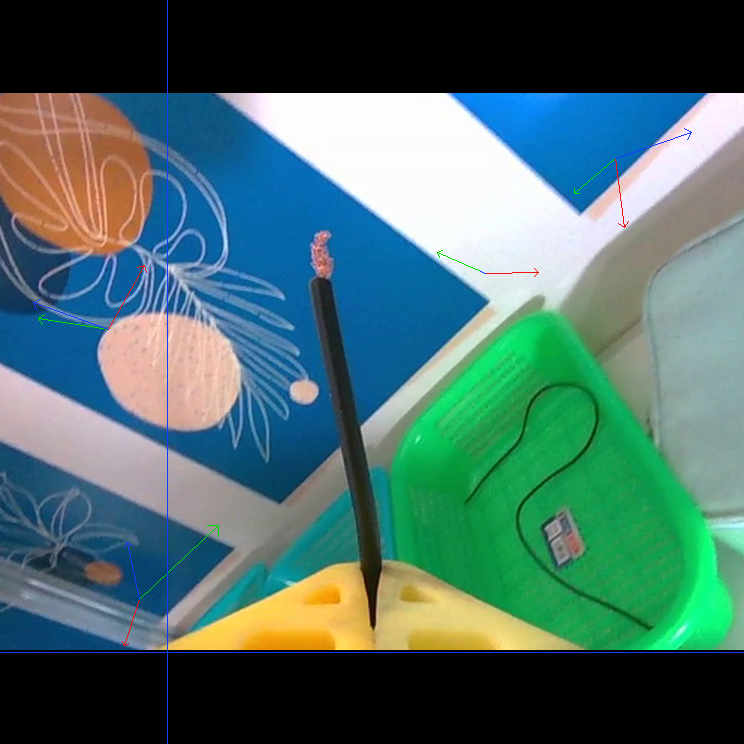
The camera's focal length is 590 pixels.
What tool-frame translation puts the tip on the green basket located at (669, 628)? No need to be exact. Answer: 0.17 meters right; 0.20 meters down; 0.17 meters forward
